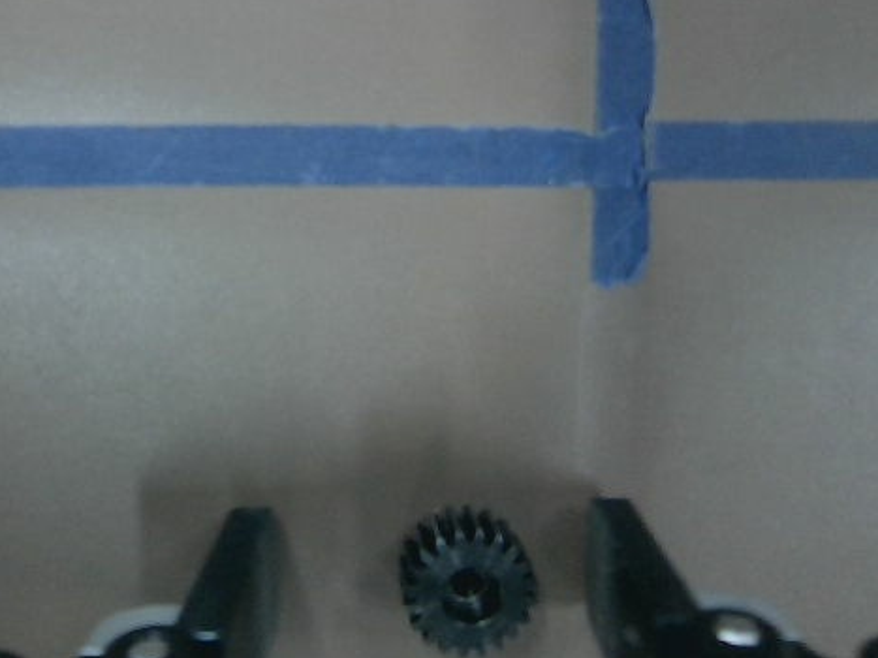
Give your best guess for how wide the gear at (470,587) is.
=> Close to 2.2cm.
